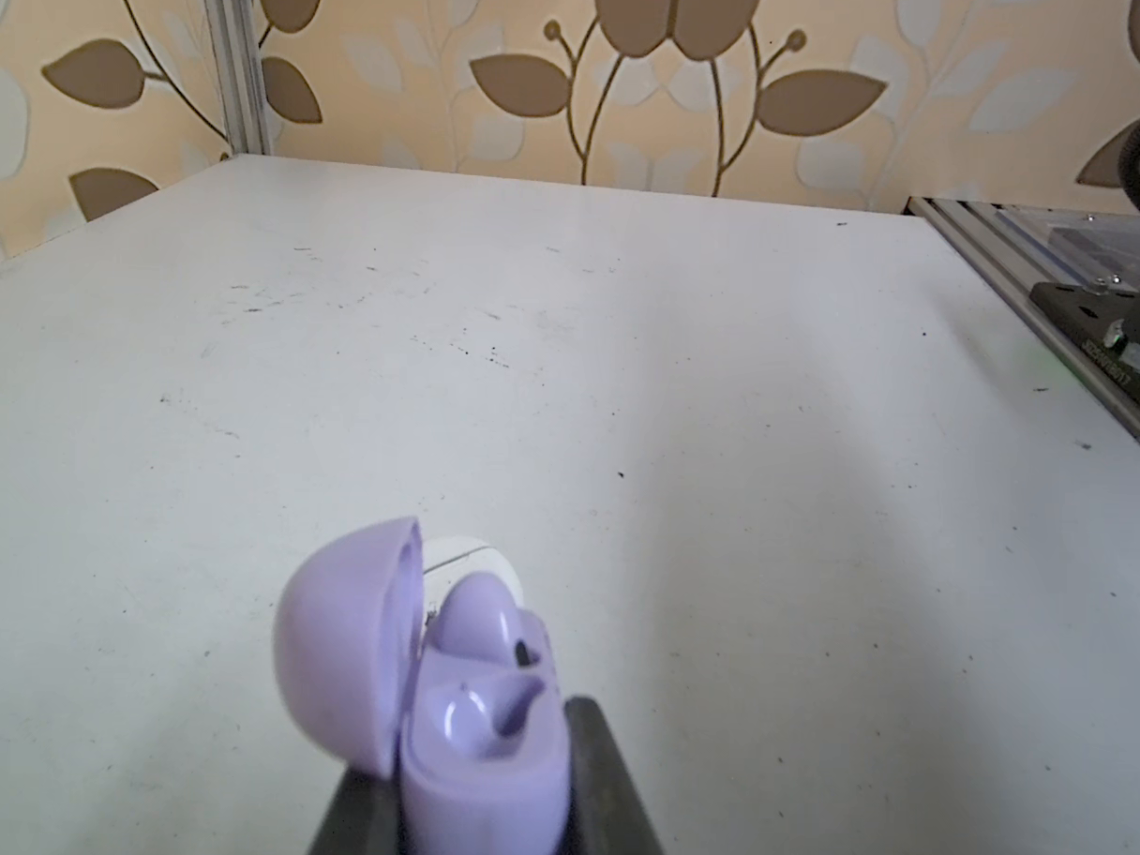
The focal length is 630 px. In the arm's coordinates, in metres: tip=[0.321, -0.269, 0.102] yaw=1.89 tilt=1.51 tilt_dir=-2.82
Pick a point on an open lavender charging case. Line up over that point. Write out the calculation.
Open lavender charging case: at (480, 827)
Going straight down, the gripper lands at: (483, 737)
Error right in the image ≈ 0.000 m
Error up in the image ≈ -0.020 m
Image right, in the arm's axes = (cos(yaw), sin(yaw)) = (cos(1.89), sin(1.89)) = (-0.314, 0.949)
Image up, in the arm's axes = (-sin(yaw), cos(yaw)) = (-0.949, -0.314)
Move = error right × image right + error up × image up = 0.000 × (-0.314, 0.949) + (-0.020) × (-0.949, -0.314) = (0.019, 0.006) m
New position = tip + move = (0.321, -0.269) + (0.019, 0.006) = (0.340, -0.263) m
Length of the move = √(0.019² + 0.006²) = 0.01992 m
Lined up to begin with (within 0.02 m)? 0.01992 < 0.02, so yes
